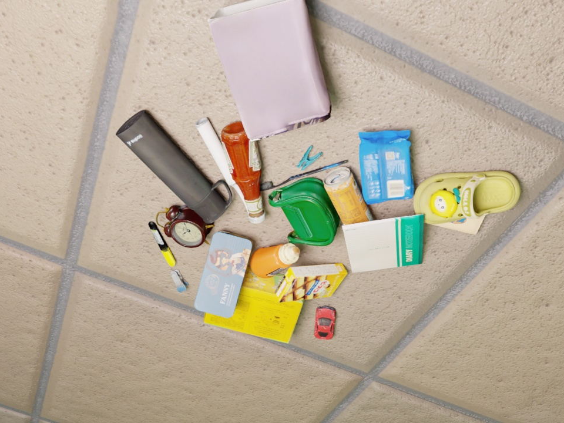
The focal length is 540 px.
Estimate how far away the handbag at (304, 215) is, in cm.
105.3
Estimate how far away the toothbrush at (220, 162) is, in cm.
103.1
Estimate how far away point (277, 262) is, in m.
1.077
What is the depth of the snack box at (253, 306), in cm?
123.3
